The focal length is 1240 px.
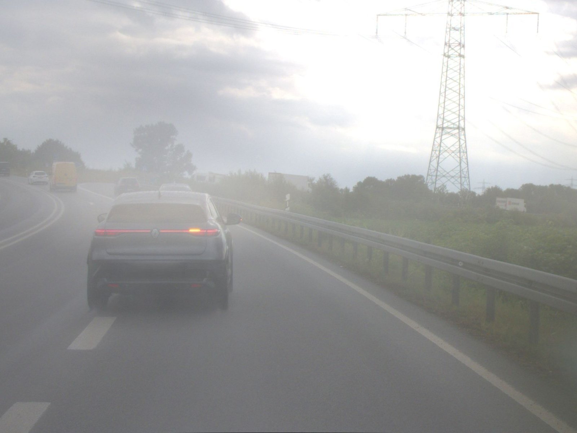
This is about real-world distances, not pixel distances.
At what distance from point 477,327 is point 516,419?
5727 mm

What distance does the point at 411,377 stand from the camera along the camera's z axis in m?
10.2

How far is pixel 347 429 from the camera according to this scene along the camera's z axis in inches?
316

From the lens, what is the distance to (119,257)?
46.2 ft

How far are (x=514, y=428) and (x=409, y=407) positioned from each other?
1099 mm

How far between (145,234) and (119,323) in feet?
3.54

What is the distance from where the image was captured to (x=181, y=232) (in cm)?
1411

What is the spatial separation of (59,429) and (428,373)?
3703mm

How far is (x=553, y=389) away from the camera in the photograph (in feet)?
31.8

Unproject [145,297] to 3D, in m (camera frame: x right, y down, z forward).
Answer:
(-1.63, 0.91, 14.07)

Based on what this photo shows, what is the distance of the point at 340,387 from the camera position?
982 centimetres

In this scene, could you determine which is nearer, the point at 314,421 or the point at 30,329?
the point at 314,421

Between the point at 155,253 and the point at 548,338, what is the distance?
14.6 ft

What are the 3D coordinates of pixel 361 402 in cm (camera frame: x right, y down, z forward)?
(54, 136, 912)

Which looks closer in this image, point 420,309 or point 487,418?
point 487,418

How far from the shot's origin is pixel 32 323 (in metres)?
13.9

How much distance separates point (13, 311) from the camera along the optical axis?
51.5 ft

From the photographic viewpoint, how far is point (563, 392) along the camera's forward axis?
971cm

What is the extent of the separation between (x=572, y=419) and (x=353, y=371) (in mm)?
2704

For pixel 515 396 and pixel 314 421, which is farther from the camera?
pixel 515 396

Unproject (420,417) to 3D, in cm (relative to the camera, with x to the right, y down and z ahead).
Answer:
(91, 138, 857)

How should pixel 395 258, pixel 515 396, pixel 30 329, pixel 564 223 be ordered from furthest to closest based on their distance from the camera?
pixel 564 223 > pixel 395 258 > pixel 30 329 > pixel 515 396

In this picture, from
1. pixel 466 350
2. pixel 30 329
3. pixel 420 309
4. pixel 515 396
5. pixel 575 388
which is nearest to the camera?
pixel 515 396
